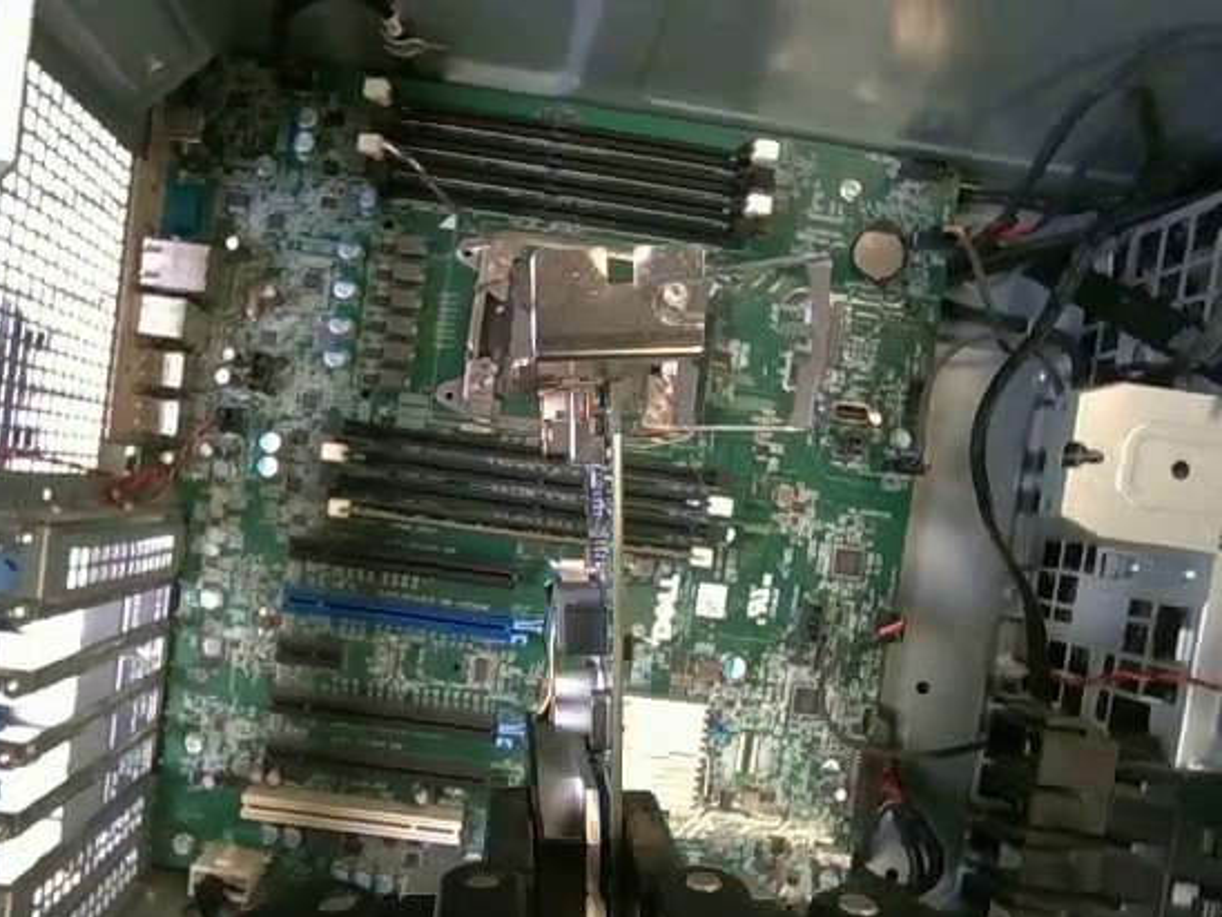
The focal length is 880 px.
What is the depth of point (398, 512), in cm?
33.8
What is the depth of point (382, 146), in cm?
32.3
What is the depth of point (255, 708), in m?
0.349
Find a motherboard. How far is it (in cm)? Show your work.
Position in the image: (447, 257)
Opposite edges: (187, 461), (902, 549)
Size in pixels = sqrt((902 - 187)^2 + (549 - 461)^2) = 720 px
Actual size: about 28.4 cm
Distance = focal length * actual size / size in pixels = 880 * 28.4 / 720 = 34.7 cm
